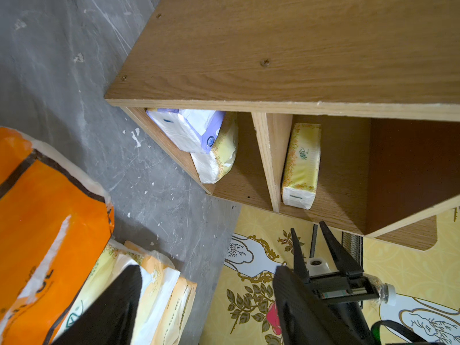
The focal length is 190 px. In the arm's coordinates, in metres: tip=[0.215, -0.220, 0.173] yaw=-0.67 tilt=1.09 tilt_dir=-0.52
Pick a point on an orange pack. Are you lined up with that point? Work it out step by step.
Orange pack: at (21, 216)
Going straight down, the gripper lands at: (88, 223)
Gap right in the image ≈ -0.032 m
Gap up in the image ≈ 0.024 m
Image right, in the arm's axes = (cos(yaw), sin(yaw)) = (cos(-0.67), sin(-0.67)) = (0.784, -0.621)
Image up, in the arm's axes = (-sin(yaw), cos(yaw)) = (0.621, 0.784)
Move = gap right × image right + gap up × image up = -0.032 × (0.784, -0.621) + 0.024 × (0.621, 0.784) = (-0.010, 0.039) m
Target = tip + move = (0.215, -0.220) + (-0.010, 0.039) = (0.205, -0.181) m
Length of the move = √((-0.010)² + 0.039²) = 0.040 m
Lined up (within 0.02 m)? 0.040 ≥ 0.02, so no
